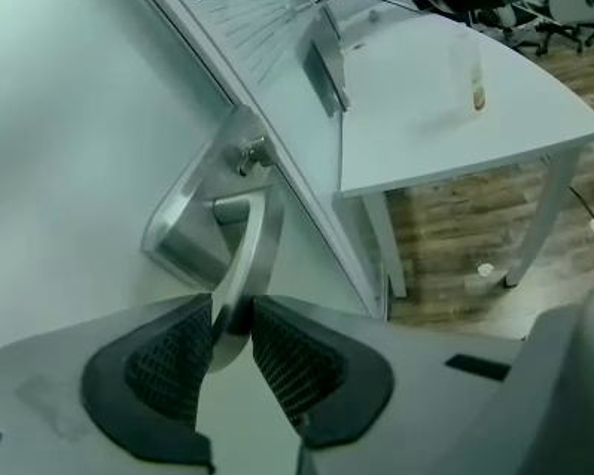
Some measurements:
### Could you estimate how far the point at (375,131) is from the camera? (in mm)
Around 599 millimetres.

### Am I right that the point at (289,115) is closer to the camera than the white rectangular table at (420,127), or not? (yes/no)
yes

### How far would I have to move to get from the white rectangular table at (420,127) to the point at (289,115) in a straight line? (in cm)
About 36.7 centimetres apart.

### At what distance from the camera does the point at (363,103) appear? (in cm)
I'd estimate 69.6 centimetres.

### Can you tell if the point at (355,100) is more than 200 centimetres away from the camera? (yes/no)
no

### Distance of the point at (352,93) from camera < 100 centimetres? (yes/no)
yes

